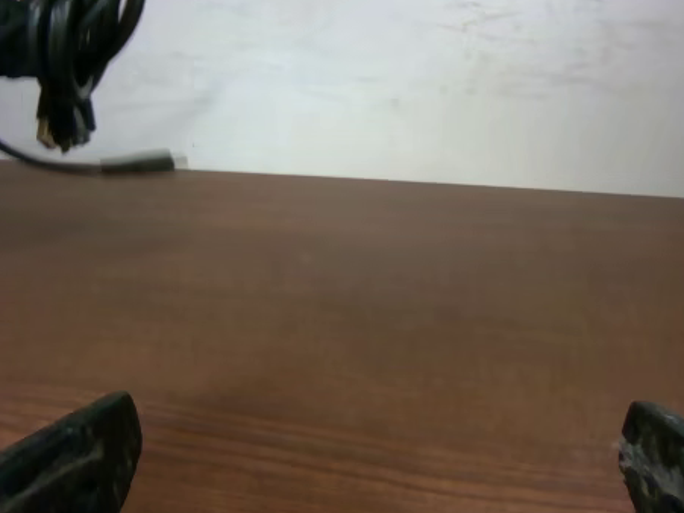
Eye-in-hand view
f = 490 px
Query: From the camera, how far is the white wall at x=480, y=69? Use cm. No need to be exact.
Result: 54 cm
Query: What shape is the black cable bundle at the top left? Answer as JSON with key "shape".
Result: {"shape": "looped"}
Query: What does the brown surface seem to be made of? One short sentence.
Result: It seems to be made of wood or a wood-look laminate.
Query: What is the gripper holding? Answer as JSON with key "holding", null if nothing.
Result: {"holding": null}
